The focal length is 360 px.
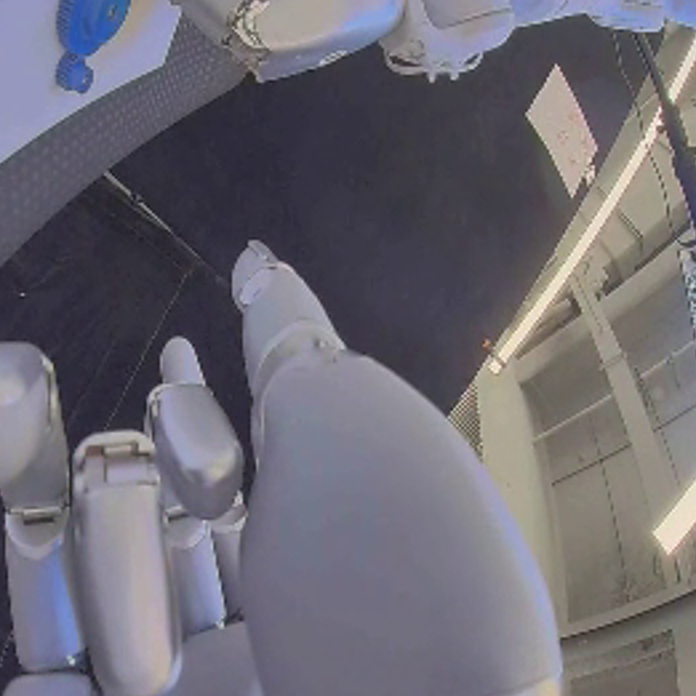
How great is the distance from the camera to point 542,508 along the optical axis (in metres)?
2.537

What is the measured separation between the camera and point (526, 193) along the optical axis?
113.5cm

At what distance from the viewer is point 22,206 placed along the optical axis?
20.5 centimetres

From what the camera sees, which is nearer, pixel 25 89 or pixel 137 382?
pixel 25 89

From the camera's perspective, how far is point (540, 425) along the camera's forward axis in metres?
3.013

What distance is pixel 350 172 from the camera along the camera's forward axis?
40.22 inches

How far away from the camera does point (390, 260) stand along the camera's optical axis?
1.136 meters

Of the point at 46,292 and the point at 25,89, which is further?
the point at 46,292

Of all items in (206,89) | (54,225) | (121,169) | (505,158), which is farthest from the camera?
(505,158)

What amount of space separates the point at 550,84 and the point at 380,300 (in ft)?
2.784

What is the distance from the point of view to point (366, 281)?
114.5 cm

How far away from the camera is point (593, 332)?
7.876 feet

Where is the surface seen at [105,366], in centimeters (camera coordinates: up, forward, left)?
(-2.1, 68.0, 53.4)

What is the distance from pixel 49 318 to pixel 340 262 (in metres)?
0.807

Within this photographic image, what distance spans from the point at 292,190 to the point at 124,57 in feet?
2.573

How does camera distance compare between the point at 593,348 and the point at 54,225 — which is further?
the point at 593,348

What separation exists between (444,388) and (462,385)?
0.235 feet

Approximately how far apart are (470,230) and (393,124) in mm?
371

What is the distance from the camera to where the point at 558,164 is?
3.665 feet

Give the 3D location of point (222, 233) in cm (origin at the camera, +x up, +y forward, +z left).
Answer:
(27.7, 100.2, 35.9)

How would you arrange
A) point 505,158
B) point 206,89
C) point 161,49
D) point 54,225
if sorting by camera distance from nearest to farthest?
point 161,49 → point 206,89 → point 54,225 → point 505,158

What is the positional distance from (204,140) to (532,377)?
320.1cm

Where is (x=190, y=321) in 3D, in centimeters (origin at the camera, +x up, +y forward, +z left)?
(6.4, 89.3, 41.3)
